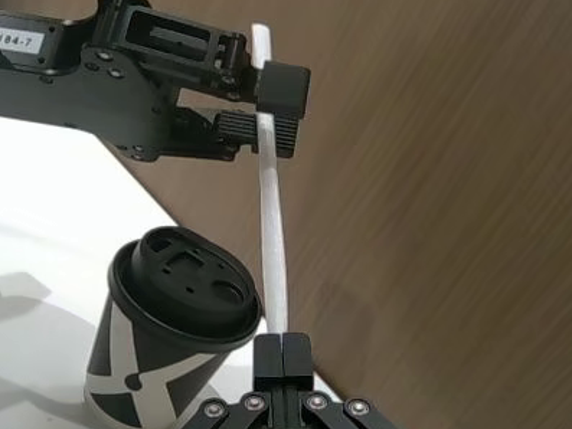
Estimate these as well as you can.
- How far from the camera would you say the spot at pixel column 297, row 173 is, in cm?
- Around 48.5 cm.
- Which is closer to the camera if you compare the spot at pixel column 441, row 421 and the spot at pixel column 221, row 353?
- The spot at pixel column 221, row 353 is the nearer one.
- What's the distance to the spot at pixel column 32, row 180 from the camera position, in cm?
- Close to 51.2 cm.
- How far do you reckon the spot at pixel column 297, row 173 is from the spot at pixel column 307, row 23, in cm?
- Close to 12.5 cm.
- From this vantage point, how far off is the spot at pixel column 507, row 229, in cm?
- Roughly 38.3 cm.
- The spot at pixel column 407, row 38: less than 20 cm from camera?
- No.
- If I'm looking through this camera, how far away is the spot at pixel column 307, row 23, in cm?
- Estimated at 47.4 cm.
